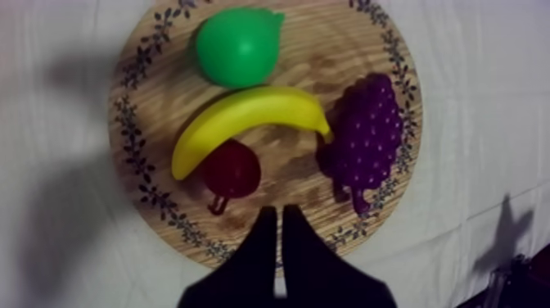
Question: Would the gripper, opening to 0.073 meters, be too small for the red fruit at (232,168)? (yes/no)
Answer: no

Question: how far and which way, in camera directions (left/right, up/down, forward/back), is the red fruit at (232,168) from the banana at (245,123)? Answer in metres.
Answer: left: 0.01, down: 0.04 and forward: 0.00

